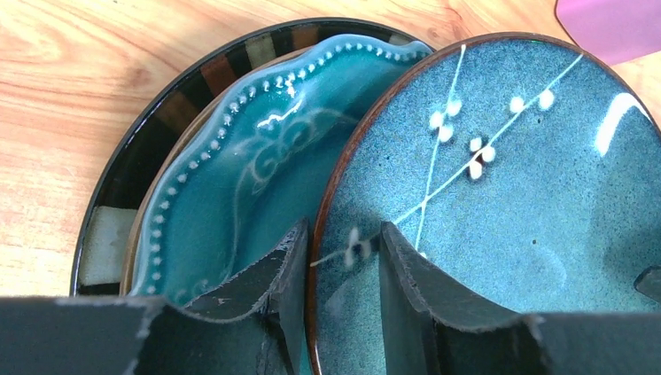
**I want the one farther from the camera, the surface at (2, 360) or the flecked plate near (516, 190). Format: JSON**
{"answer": "flecked plate near (516, 190)"}

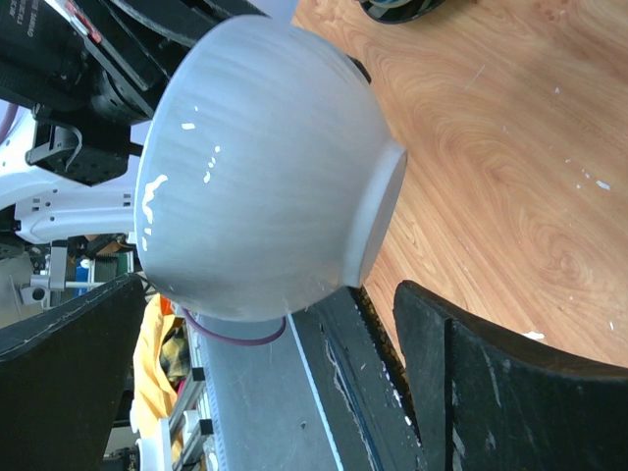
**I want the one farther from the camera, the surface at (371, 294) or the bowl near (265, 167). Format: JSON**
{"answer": "surface at (371, 294)"}

